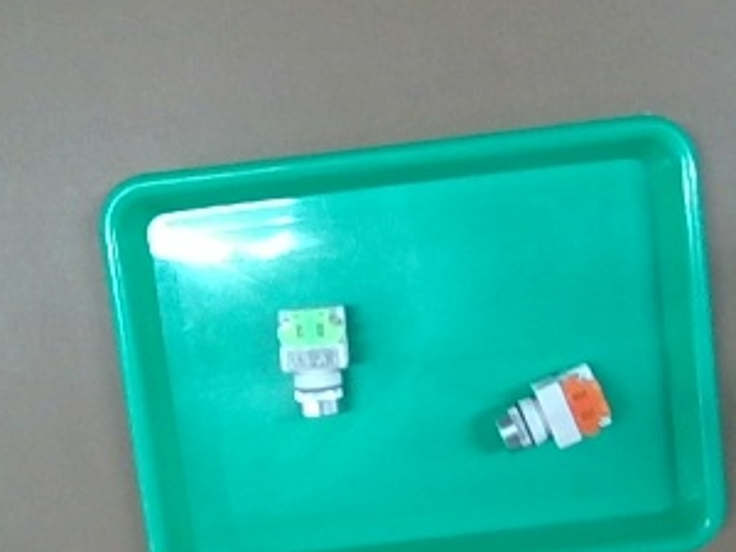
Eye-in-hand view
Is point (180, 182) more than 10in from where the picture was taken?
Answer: Yes.
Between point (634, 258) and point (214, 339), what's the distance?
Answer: 9.9in.
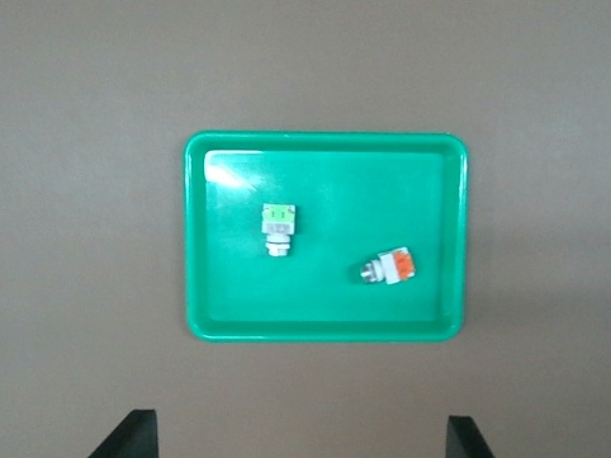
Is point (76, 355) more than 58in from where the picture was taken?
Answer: No.
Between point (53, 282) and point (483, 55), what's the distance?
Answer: 23.6in.
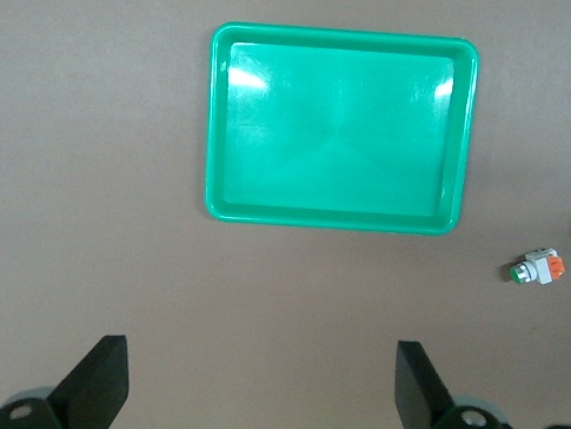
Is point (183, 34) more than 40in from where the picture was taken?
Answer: No.
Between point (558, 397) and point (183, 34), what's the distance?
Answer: 29.7in.
